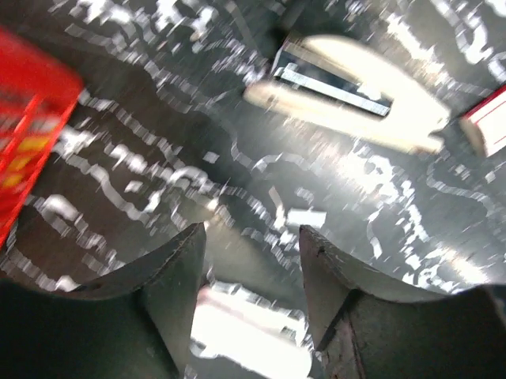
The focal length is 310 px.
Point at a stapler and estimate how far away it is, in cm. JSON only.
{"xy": [327, 80], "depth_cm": 22.5}
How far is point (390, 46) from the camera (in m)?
0.24
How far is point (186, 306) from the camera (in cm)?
11.4
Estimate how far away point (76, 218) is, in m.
0.26
